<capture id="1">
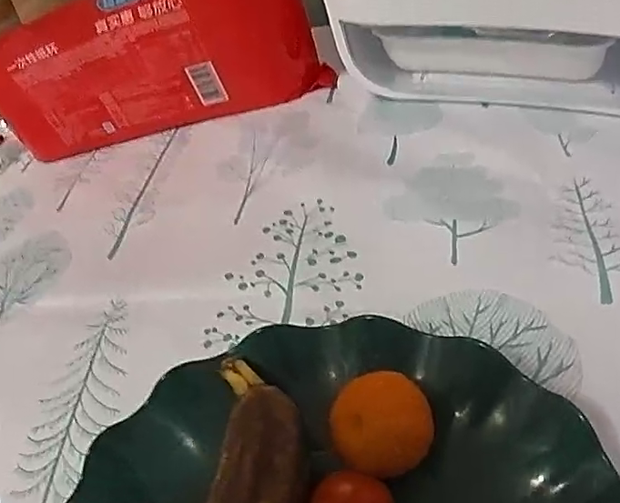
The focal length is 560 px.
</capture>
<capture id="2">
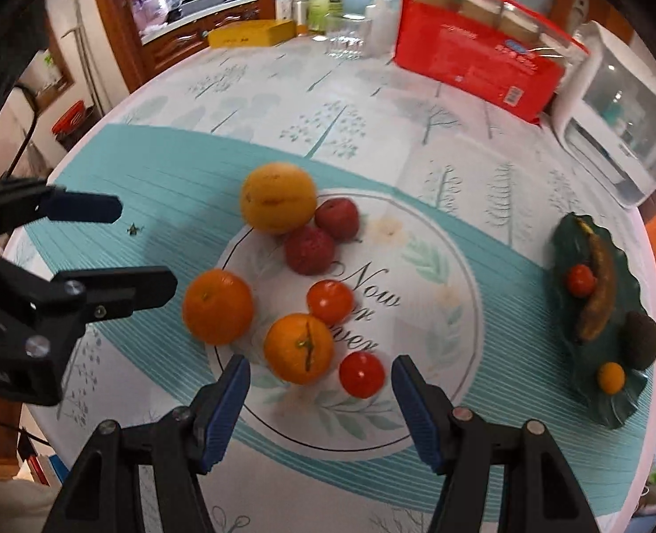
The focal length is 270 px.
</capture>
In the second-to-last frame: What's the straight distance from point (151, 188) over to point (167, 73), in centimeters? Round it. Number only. 9
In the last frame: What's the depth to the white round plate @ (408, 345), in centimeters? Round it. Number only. 17
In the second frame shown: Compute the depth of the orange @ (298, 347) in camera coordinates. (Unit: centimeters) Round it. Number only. 13
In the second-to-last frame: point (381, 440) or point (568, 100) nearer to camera point (381, 440)
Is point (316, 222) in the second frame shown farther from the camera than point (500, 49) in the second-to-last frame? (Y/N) N
